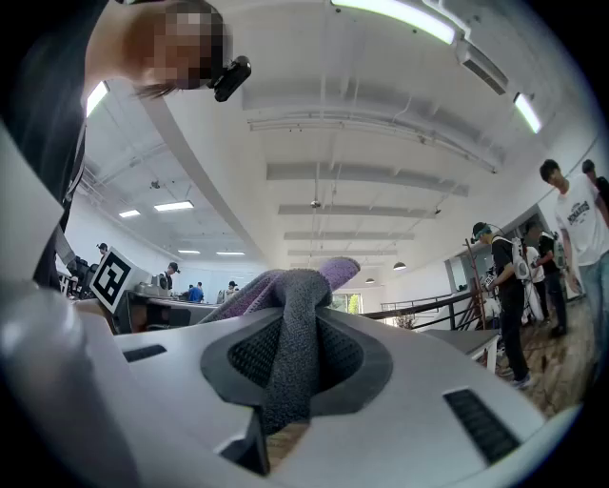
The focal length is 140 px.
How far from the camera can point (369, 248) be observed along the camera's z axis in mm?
6699

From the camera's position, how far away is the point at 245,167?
6.651ft

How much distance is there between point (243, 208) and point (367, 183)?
2805mm

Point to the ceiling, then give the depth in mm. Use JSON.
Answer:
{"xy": [362, 125], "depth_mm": 1838}

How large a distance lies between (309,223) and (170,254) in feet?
20.750

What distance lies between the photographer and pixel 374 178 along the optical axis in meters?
2.911

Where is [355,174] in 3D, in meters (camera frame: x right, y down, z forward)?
(1.219, -1.425, 2.926)

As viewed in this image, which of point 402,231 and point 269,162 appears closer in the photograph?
point 269,162

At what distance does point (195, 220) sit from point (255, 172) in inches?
156.17

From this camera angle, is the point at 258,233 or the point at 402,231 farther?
the point at 402,231

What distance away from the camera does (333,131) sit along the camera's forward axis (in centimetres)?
209.4

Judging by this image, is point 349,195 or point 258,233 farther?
point 349,195

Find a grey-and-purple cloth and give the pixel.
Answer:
[293,329]

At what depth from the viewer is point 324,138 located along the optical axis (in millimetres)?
2248

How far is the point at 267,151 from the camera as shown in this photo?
8.247ft

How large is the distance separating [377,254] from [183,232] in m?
9.362

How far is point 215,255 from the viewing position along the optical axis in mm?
5984

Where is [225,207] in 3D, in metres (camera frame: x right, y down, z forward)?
(-0.951, -0.410, 1.709)

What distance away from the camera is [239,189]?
194.7 centimetres
